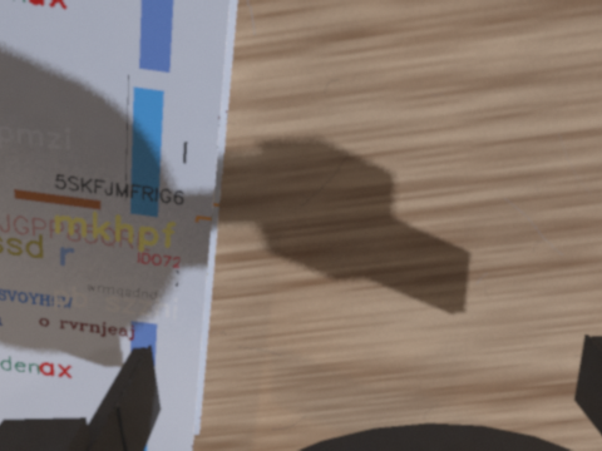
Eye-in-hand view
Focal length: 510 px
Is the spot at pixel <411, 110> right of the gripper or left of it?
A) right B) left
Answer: A
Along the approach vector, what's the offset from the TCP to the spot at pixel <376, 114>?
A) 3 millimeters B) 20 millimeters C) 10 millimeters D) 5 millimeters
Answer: B
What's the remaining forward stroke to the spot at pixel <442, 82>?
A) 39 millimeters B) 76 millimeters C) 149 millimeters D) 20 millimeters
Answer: D
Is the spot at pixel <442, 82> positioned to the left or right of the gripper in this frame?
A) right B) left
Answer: A
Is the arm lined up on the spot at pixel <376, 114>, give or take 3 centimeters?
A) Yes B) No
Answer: B
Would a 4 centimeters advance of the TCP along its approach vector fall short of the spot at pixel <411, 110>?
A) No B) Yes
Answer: A
